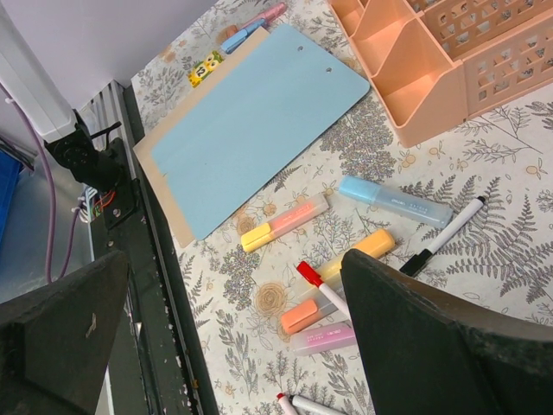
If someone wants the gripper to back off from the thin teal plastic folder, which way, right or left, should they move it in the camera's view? left
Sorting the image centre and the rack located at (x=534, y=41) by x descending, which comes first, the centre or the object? the object
